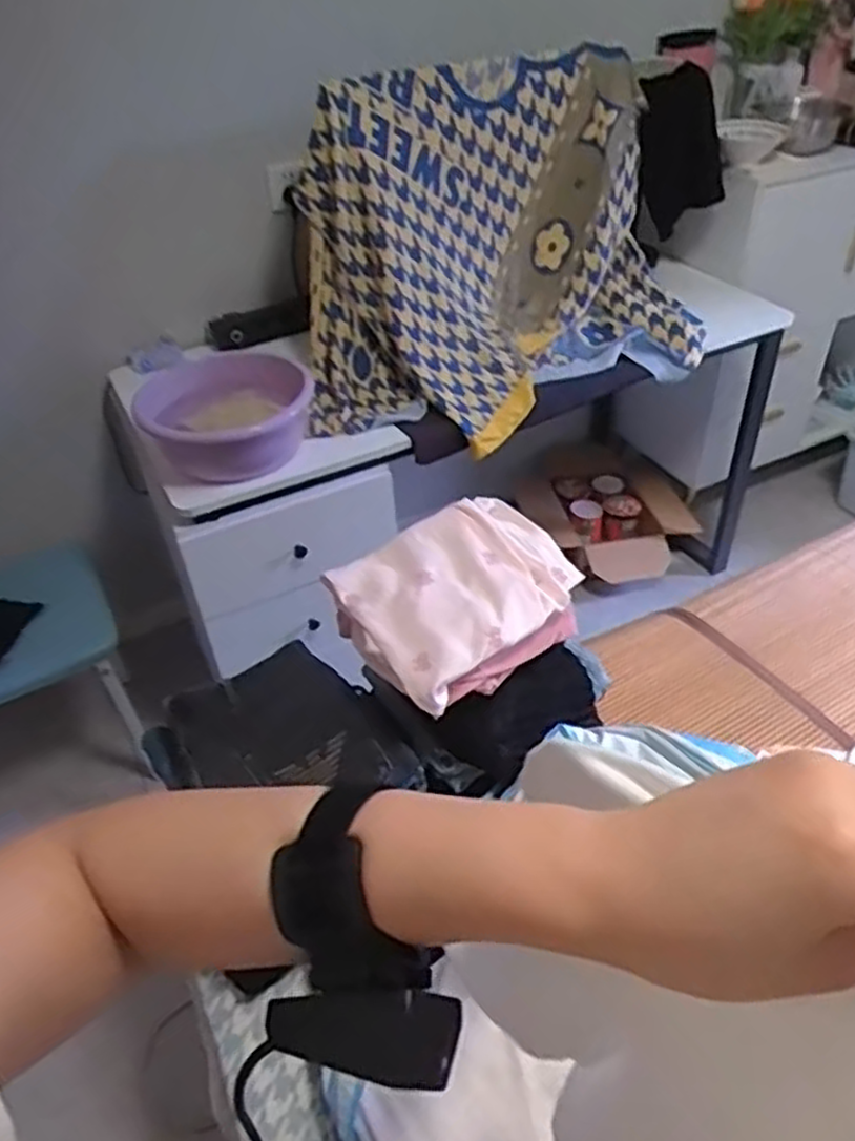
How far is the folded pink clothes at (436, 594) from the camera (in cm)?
101.1
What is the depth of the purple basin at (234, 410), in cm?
144.7
